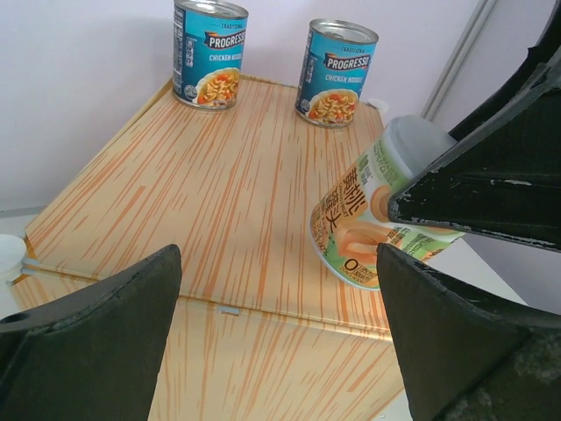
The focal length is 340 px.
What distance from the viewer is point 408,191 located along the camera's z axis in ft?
0.534

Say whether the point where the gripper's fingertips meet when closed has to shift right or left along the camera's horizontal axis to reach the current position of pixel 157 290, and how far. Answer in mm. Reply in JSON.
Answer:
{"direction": "left", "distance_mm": 42}

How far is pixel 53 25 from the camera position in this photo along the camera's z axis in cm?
47.3

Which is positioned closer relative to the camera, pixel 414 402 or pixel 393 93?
pixel 414 402

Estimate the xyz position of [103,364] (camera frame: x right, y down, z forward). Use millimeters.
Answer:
(-45, 38, 84)

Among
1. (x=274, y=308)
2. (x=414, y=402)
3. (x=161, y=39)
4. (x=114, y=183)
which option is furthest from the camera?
(x=161, y=39)

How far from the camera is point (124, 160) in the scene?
0.316 metres

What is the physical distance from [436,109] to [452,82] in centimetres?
7.7

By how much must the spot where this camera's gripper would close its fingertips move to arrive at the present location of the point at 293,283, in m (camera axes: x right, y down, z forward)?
(0.009, 0.033, 0.094)

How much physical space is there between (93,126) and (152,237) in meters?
0.443

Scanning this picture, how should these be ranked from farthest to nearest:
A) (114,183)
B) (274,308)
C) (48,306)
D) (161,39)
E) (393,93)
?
(393,93), (161,39), (114,183), (274,308), (48,306)

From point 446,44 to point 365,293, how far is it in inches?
30.71

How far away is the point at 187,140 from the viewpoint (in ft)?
1.201

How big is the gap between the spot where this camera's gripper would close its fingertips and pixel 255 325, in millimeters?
103

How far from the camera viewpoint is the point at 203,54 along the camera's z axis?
38.9 cm

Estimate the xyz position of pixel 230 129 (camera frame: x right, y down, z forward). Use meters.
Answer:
(-0.062, -0.097, 0.405)

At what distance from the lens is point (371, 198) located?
0.183m

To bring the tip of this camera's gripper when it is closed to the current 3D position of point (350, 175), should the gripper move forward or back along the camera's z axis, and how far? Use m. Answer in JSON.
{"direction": "forward", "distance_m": 0.056}

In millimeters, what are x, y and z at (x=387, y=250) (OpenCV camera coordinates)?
(42, 16, 135)

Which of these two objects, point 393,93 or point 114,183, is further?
point 393,93

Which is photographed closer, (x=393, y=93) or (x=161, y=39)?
(x=161, y=39)

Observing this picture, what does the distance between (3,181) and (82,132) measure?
16.6 centimetres

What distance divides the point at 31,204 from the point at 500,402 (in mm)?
774

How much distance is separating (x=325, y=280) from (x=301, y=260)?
0.024m

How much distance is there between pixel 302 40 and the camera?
64.4 cm

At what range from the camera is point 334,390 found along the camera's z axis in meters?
0.288

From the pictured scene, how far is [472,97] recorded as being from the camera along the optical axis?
2.701ft
